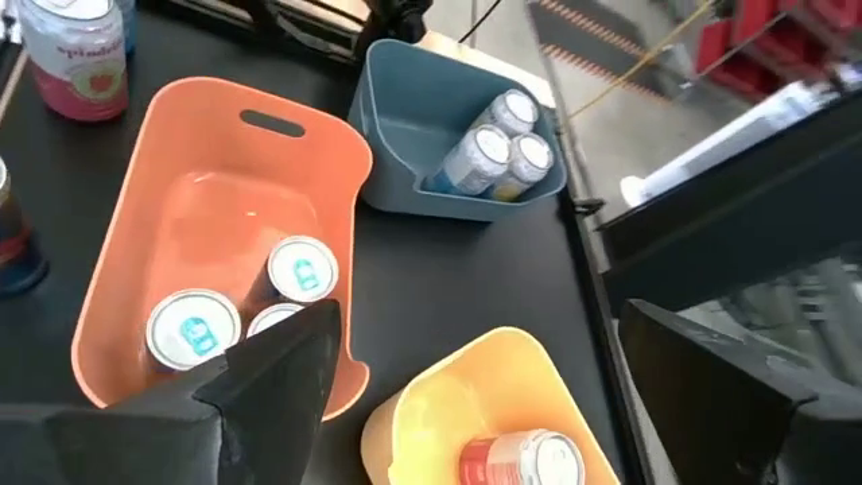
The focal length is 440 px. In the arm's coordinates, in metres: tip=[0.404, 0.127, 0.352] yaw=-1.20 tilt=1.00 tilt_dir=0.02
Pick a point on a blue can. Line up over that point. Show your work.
Blue can: pixel (22, 262)
Spot straight below the gripper: (253, 456)
Error right in the image ~ -0.189 m
Error up in the image ~ 0.111 m
Image right, in the arm's axes = (cos(yaw), sin(yaw)) = (cos(-1.20), sin(-1.20)) = (0.362, -0.932)
Image up, in the arm's axes = (-sin(yaw), cos(yaw)) = (0.932, 0.362)
Move = error right * image right + error up * image up = -0.189 * (0.362, -0.932) + 0.111 * (0.932, 0.362) = (0.035, 0.216) m
Goal = tip + move = (0.404, 0.127) + (0.035, 0.216) = (0.439, 0.343) m
Distance to move = sqrt(0.035**2 + 0.216**2) = 0.219 m
Lined up before the move (within 0.02 m)? 0.219 >= 0.02, so no
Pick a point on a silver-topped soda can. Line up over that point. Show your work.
Silver-topped soda can: pixel (477, 159)
Spot straight below the gripper: (253, 456)
Error right in the image ~ 0.167 m
Error up in the image ~ 0.312 m
Image right, in the arm's axes = (cos(yaw), sin(yaw)) = (cos(-1.20), sin(-1.20)) = (0.362, -0.932)
Image up, in the arm's axes = (-sin(yaw), cos(yaw)) = (0.932, 0.362)
Move = error right * image right + error up * image up = 0.167 * (0.362, -0.932) + 0.312 * (0.932, 0.362) = (0.351, -0.043) m
Goal = tip + move = (0.404, 0.127) + (0.351, -0.043) = (0.755, 0.084) m
Distance to move = sqrt(0.351**2 + (-0.043)**2) = 0.354 m
Lined up before the move (within 0.02 m)? 0.354 >= 0.02, so no
